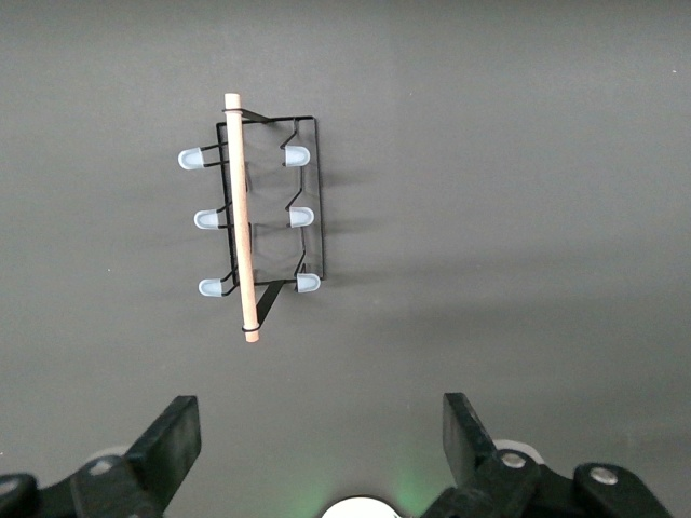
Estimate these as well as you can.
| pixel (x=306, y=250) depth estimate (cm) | 60.7 |
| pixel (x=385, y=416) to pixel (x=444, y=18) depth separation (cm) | 14.0 |
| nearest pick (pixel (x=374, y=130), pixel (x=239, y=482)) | pixel (x=374, y=130) |
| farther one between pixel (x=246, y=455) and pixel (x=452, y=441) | pixel (x=246, y=455) |
